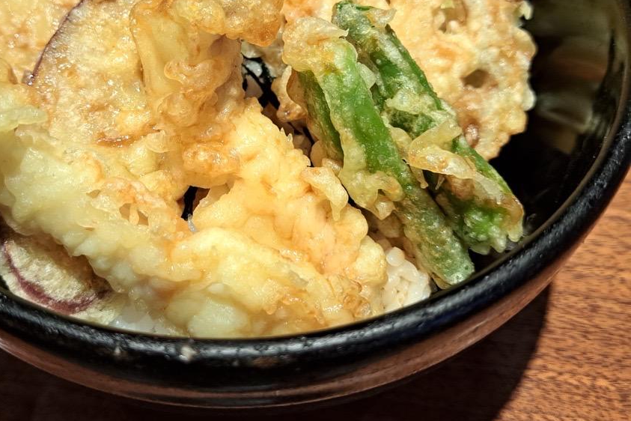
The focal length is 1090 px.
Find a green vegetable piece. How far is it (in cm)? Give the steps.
Location: (374, 155)
Edges: (305, 19), (457, 282)
Span in pixels = √((457 − 305)² + (282 − 19)²) = 304 px
Real span ≈ 5.8 cm
Distance = focal length × real span / span in pixels = 1090 × 5.8 / 304 = 20.8 cm
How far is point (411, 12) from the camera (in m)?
0.24
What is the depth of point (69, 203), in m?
0.20
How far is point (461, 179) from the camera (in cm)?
20.9
